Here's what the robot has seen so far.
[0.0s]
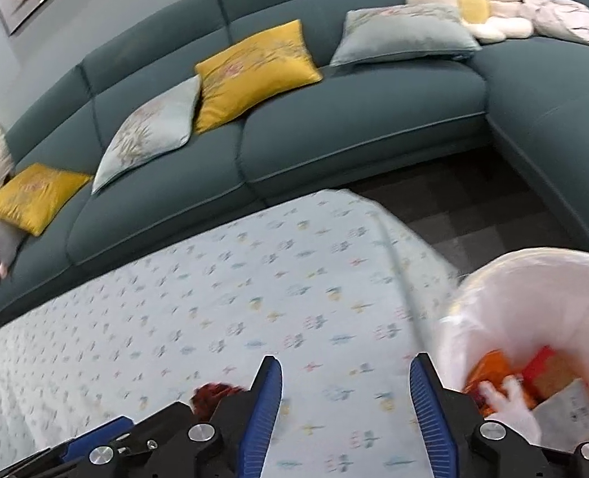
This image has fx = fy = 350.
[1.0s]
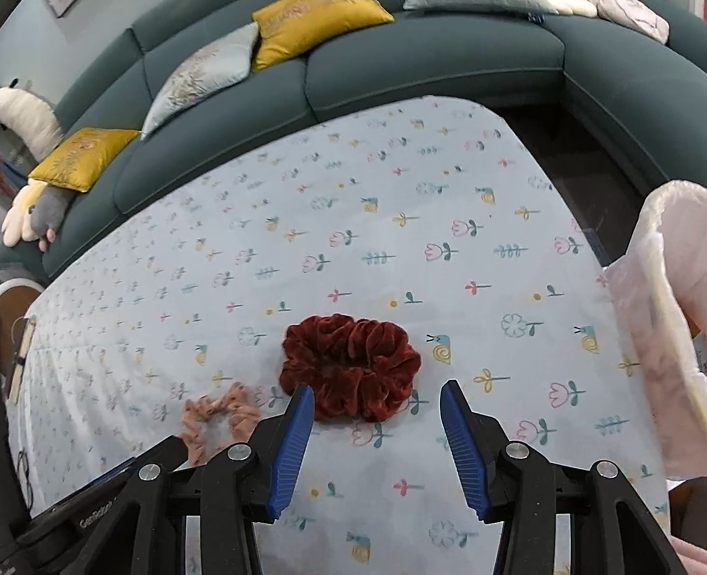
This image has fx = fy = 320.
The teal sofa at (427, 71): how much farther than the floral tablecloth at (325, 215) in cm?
33.3 cm more distance.

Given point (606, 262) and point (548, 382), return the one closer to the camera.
Point (548, 382).

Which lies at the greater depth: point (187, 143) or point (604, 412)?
Probably point (187, 143).

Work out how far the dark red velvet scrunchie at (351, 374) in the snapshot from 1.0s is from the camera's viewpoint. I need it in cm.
Somewhere near 16.9 cm.

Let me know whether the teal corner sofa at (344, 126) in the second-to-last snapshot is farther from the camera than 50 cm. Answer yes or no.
yes

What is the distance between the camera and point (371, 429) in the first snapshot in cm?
25.5 cm or so.

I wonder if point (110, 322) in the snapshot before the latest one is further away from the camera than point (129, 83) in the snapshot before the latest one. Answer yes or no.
no

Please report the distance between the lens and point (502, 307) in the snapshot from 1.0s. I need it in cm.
Depth: 18.6 cm.

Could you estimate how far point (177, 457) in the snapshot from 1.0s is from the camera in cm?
Somewhere near 14.9 cm.

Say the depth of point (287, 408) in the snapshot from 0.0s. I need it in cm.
Roughly 29.9 cm from the viewpoint.

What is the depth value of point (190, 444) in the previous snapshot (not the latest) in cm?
It's roughly 7.2 cm from the lens.

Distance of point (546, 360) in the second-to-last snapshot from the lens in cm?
Maybe 33.0 cm.

